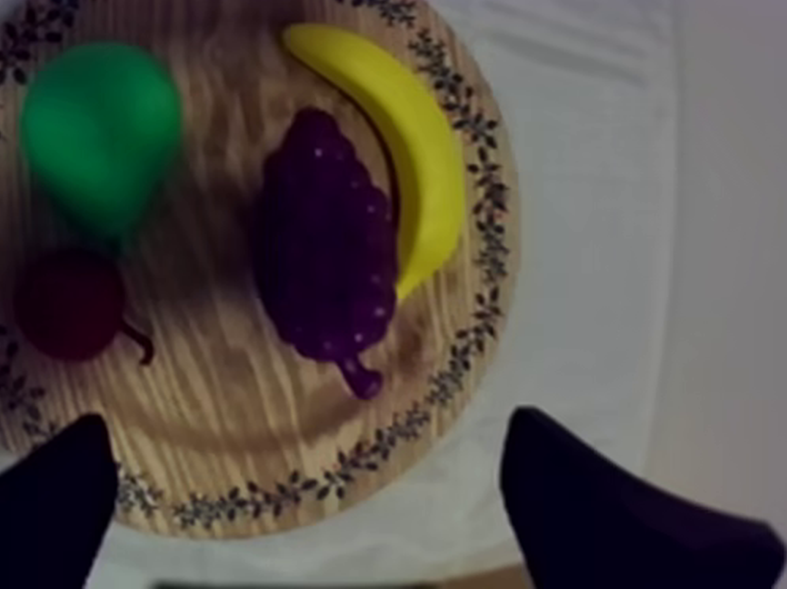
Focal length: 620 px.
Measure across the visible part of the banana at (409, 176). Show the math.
Actual span ~ 12.4 cm
Edge pixels: (344, 30), (447, 261)
Apparent span = sqrt((447 - 344)**2 + (261 - 30)**2) = 253 px
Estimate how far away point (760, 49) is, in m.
0.345
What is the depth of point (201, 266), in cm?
28.1
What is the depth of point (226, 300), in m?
0.289
